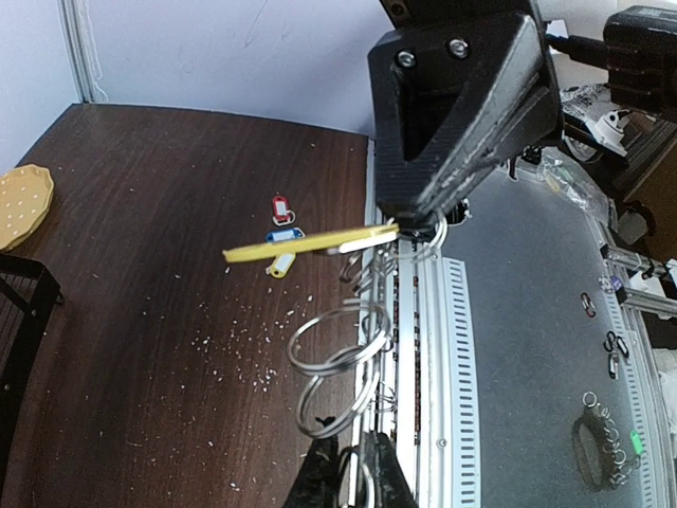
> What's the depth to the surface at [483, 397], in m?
0.421 m
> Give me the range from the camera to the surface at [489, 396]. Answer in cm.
42.3 cm
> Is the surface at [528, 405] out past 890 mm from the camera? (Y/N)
N
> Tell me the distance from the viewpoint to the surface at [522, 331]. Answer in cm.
49.1 cm
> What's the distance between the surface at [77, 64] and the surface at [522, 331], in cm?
103.8 cm
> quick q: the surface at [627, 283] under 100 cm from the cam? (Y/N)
Y
